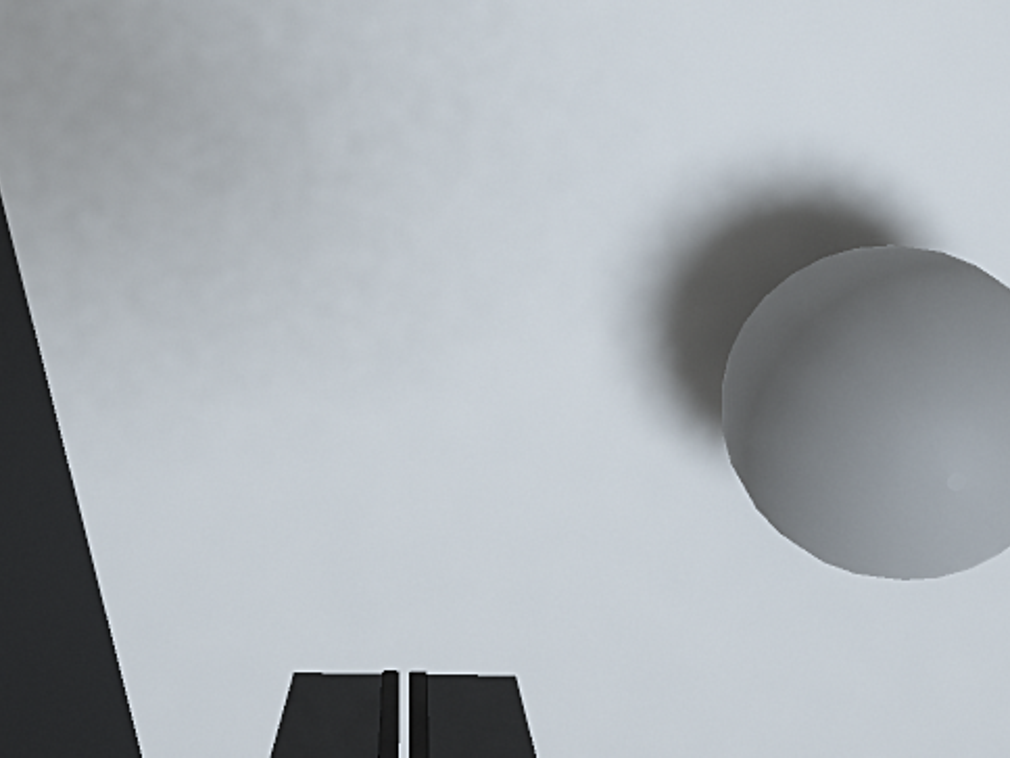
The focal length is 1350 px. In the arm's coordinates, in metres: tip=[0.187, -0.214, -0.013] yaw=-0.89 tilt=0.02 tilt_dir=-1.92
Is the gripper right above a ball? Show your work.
Ball: at (896, 412)
Where the gripper would land: (401, 347)
Error right in the image: about 0.053 m
Error up in the image: about 0.006 m, after correcting for the viewing angle (in raw pixels, the point is below the landing spot)
Image right, in the arm's axes = (cos(yaw), sin(yaw)) = (cos(-0.89), sin(-0.89)) = (0.629, -0.777)
Image up, in the arm's axes = (-sin(yaw), cos(yaw)) = (0.777, 0.629)
Move = error right * image right + error up * image up = 0.053 * (0.629, -0.777) + 0.006 * (0.777, 0.629) = (0.038, -0.037) m
Goal = tip + move = (0.187, -0.214) + (0.038, -0.037) = (0.225, -0.251) m
Distance to move = sqrt(0.038^2 + (-0.037)^2) = 0.053 m
Lined up (within 0.02 m)? 0.053 >= 0.02, so no
